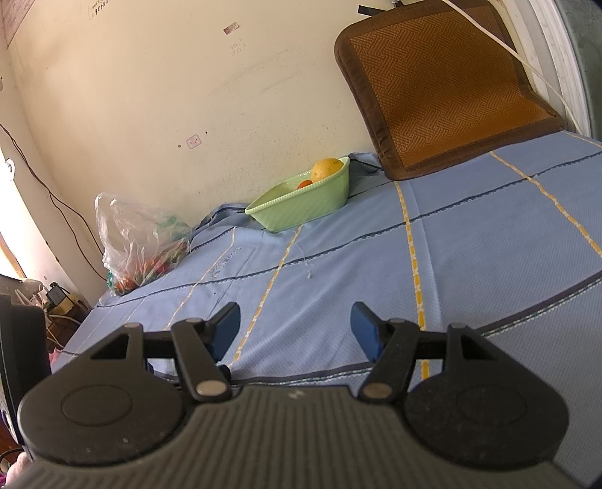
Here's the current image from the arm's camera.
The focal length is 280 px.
Tell me how far into the scene point (x=99, y=104) sits, measured from the camera. (Unit: mm) Number only.

518

What's the distance between point (x=318, y=141) and point (x=304, y=110) (mm)? Number only.

65

which is deeper point (x=318, y=141) or point (x=499, y=192)

point (x=318, y=141)

Say the depth of point (x=200, y=159). (Unit: mm) Number only.

566

From the camera, how far is point (x=304, y=110) (mm)? Number only.

482

Guess how far point (x=221, y=104) is from the lens. (Unit: mm) Number only.

498

